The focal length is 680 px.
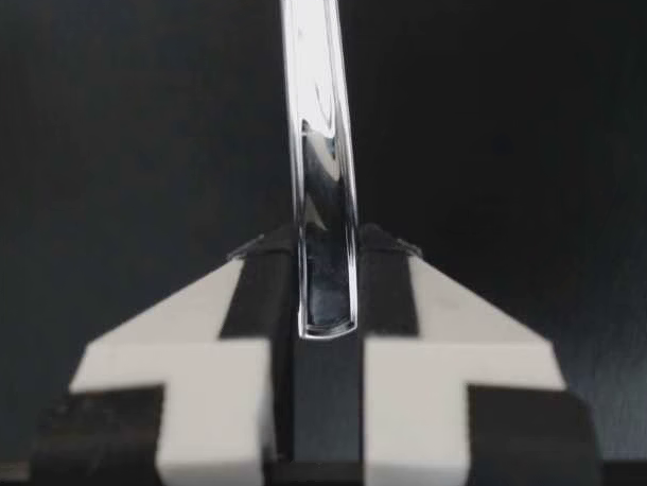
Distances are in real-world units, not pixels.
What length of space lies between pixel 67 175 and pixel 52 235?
0.89 inches

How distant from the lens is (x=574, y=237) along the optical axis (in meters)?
0.180

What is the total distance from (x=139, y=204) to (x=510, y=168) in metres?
0.119

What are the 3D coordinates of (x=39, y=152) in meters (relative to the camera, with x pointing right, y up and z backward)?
(-0.099, 0.032, -0.235)

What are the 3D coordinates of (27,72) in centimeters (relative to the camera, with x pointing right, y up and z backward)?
(-10.2, 5.9, -23.2)

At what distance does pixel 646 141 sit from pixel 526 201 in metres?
0.033

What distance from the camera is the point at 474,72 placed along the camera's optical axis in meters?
0.182

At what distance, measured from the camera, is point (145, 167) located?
0.725 ft

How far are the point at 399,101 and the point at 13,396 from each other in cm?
18.4

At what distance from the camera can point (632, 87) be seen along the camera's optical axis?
0.170 meters

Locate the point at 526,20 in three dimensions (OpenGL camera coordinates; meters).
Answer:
(0.053, 0.058, -0.175)

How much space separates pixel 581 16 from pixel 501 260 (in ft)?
0.217

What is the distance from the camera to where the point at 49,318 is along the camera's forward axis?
24.5 centimetres

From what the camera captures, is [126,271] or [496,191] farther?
[126,271]

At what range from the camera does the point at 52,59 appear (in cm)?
22.7

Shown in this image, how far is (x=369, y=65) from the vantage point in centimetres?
19.1

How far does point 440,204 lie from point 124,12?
118 mm

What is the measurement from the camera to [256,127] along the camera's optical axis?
206mm

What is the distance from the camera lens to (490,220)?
0.612ft

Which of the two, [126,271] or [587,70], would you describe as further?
[126,271]

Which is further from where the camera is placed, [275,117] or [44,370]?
[44,370]
